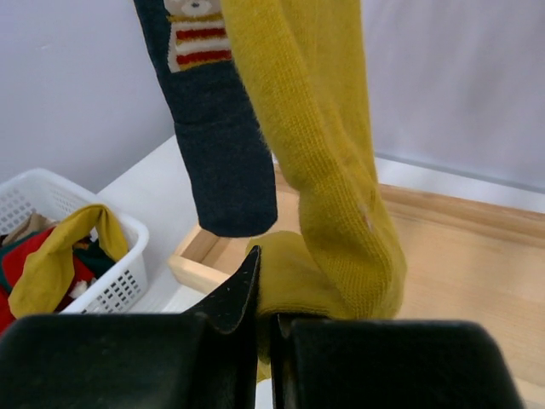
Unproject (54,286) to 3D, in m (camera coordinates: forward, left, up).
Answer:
(0.402, 0.265, -0.097)

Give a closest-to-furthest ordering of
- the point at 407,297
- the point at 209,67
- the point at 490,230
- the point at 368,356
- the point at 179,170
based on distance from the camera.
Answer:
1. the point at 368,356
2. the point at 209,67
3. the point at 407,297
4. the point at 490,230
5. the point at 179,170

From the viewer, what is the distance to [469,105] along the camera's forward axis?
508 mm

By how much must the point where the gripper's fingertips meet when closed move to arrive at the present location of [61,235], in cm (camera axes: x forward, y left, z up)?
(24.4, 24.7, -1.3)

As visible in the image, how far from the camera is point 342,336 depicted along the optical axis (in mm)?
33

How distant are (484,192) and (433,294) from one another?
22.1 centimetres

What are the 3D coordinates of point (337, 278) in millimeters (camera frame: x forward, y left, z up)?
(95, -18, -20)

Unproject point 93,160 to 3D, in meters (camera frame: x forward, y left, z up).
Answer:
(0.727, 0.393, 0.102)

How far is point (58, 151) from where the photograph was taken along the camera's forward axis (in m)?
0.66

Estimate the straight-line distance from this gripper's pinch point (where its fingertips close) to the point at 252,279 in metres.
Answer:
0.04

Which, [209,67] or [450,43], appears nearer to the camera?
[209,67]

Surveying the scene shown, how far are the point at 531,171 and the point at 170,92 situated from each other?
562 mm

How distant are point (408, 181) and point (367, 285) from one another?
0.52 metres

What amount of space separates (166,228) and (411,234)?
1.277ft

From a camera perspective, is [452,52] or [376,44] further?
[376,44]

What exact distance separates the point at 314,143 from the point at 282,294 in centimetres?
4.2

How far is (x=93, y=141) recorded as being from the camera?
71.5 centimetres

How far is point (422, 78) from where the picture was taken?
523 millimetres

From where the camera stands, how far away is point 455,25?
456 millimetres

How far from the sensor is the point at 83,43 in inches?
25.23

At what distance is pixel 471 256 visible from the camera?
1.418 feet

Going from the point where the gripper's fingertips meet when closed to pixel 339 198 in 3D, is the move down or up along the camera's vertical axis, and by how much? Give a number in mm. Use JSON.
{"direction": "up", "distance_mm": 23}

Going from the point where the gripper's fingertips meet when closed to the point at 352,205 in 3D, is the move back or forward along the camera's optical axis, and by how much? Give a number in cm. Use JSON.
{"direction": "back", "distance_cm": 6.0}

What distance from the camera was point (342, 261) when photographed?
9.5cm

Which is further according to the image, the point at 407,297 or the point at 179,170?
the point at 179,170

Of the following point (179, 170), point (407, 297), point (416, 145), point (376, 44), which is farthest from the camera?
point (179, 170)

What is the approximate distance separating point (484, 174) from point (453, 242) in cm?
19.0
